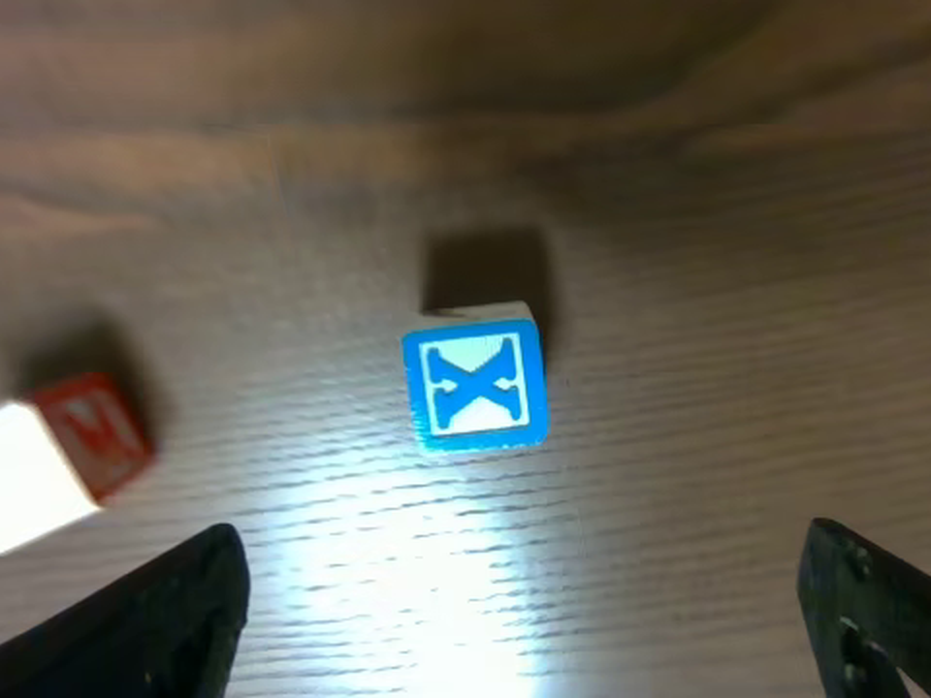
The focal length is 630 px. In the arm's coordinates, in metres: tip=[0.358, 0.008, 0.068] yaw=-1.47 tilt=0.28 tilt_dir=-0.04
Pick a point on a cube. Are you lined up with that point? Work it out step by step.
Cube: at (22, 468)
Going straight down, the gripper lands at: (501, 466)
Error right in the picture: about -0.109 m
Error up in the picture: about 0.000 m
Picture right, in the arm's axes = (cos(yaw), sin(yaw)) = (cos(-1.47), sin(-1.47)) = (0.101, -0.995)
Picture up, in the arm's axes = (-sin(yaw), cos(yaw)) = (0.995, 0.101)
Move = error right * picture right + error up * picture up = -0.109 * (0.101, -0.995) + 0.000 * (0.995, 0.101) = (-0.011, 0.108) m
Goal = tip + move = (0.358, 0.008) + (-0.011, 0.108) = (0.347, 0.116) m
Length of the move = sqrt((-0.011)^2 + 0.108^2) = 0.109 m
Lined up (within 0.02 m)? 0.109 >= 0.02, so no
